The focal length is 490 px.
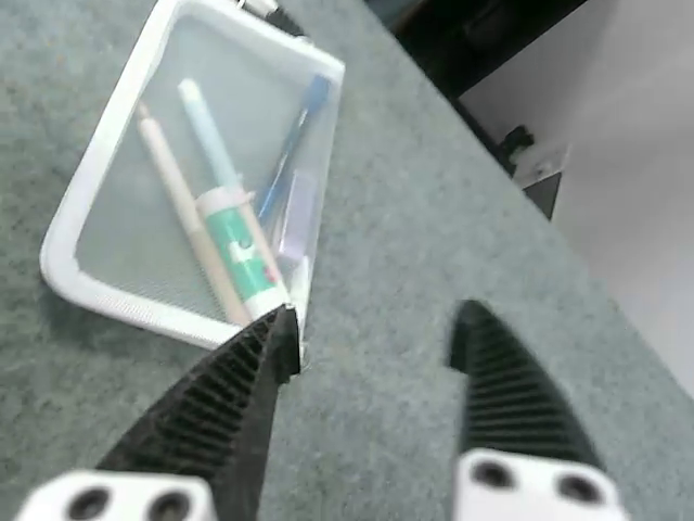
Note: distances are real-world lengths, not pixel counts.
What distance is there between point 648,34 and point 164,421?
4.617 ft

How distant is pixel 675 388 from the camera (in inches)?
21.08

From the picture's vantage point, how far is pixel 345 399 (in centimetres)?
27.4

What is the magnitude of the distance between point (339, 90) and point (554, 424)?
315 mm

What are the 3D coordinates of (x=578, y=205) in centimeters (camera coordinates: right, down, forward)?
(51.1, -10.6, 106.2)

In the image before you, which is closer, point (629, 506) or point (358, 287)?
point (358, 287)

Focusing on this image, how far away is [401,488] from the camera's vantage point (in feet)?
0.91

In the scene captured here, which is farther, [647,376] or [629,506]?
[647,376]

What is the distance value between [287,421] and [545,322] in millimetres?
271

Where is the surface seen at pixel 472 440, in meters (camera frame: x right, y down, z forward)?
(0.024, 0.033, 0.089)

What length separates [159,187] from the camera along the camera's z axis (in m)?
0.25

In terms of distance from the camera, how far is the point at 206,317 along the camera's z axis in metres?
0.24

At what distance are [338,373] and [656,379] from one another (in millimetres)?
413

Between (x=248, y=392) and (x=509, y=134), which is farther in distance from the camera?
(x=509, y=134)

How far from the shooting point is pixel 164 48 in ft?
0.93

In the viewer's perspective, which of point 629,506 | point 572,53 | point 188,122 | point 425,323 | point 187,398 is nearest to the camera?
point 187,398

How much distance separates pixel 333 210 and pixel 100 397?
172 mm

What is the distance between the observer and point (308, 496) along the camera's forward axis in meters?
0.24

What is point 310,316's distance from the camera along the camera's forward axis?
278 mm

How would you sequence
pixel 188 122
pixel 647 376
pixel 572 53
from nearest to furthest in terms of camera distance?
pixel 188 122, pixel 647 376, pixel 572 53

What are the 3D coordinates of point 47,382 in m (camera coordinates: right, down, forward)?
(-0.117, 0.051, 0.196)

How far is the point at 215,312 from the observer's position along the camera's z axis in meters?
0.24

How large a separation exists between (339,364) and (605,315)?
1.122 ft
